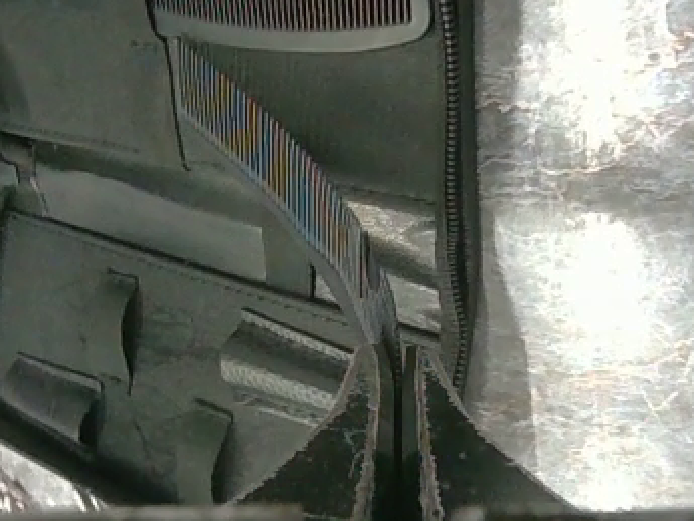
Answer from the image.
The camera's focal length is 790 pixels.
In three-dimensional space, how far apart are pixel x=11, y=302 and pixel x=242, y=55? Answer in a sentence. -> The vector from pixel x=11, y=302 to pixel x=242, y=55 has a length of 6.8 inches.
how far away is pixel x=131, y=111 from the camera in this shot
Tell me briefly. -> Judging by eye, pixel x=131, y=111 is 9.9 inches from the camera.
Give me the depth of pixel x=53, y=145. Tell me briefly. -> Along the camera's viewing axis, pixel x=53, y=145 is 11.4 inches out.
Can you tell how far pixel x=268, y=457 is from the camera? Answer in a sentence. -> In this image, the depth of pixel x=268, y=457 is roughly 9.6 inches.
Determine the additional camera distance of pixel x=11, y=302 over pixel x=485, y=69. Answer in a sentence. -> The depth of pixel x=11, y=302 exceeds that of pixel x=485, y=69 by 5.8 inches.
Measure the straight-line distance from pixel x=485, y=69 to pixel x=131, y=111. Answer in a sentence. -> A straight line from pixel x=485, y=69 to pixel x=131, y=111 would be 4.9 inches long.
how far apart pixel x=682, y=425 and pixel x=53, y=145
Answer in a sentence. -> A string stretched from pixel x=682, y=425 to pixel x=53, y=145 would measure 9.0 inches.
